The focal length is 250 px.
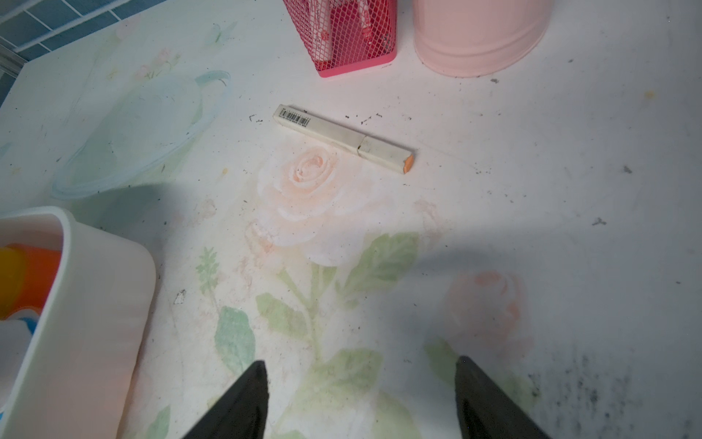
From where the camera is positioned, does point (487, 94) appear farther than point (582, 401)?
Yes

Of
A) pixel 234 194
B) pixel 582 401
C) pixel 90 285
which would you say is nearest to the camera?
pixel 582 401

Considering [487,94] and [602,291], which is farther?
[487,94]

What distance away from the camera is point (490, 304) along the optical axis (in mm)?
134

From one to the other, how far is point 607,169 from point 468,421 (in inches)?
5.74

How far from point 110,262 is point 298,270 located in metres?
0.134

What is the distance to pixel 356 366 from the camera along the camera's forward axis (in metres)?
0.146

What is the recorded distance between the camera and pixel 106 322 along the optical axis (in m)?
0.168

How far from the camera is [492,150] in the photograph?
15.8 centimetres

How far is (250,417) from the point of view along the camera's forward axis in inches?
3.13

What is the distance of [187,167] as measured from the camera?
0.248 metres

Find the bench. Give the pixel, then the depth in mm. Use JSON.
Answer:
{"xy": [532, 189], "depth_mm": 144}

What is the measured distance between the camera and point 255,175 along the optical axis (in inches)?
8.49

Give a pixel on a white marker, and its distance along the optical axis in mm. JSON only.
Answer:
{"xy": [343, 139], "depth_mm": 188}

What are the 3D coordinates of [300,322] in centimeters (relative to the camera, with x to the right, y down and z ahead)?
(-3.6, 5.9, 16.4)

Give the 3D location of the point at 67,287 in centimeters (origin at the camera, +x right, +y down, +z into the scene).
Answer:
(-17.2, 3.4, 14.8)

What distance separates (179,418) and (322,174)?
19.0 cm

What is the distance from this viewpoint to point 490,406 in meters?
0.069

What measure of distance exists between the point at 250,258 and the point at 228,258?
2.1 centimetres
